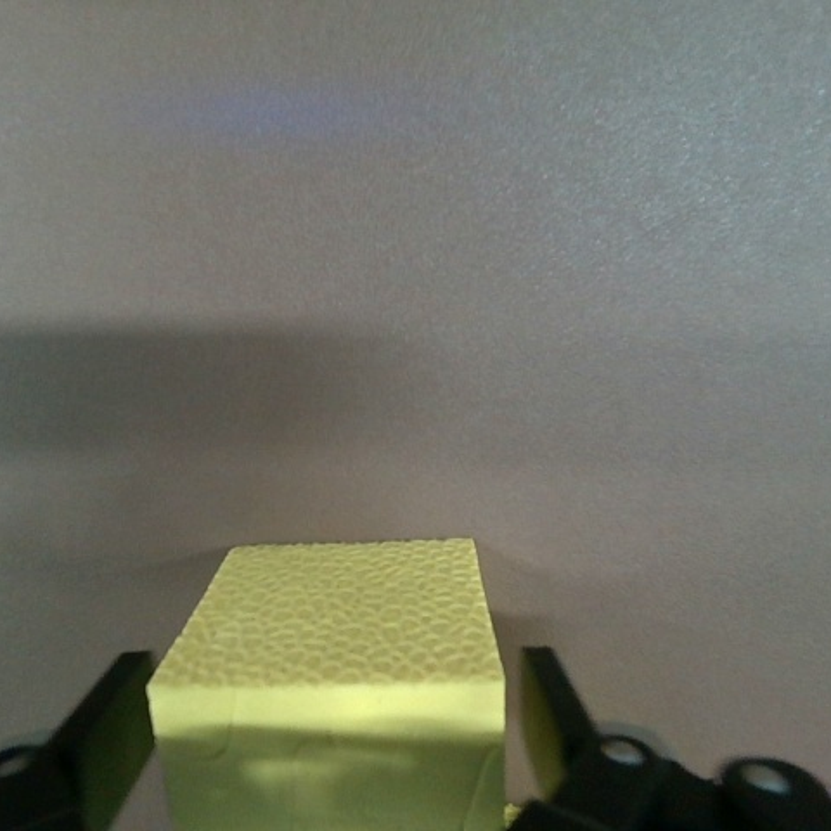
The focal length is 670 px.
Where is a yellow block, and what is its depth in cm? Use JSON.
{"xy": [329, 688], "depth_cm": 11.0}
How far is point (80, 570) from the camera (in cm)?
17.3
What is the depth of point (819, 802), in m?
0.09
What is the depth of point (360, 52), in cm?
14.3
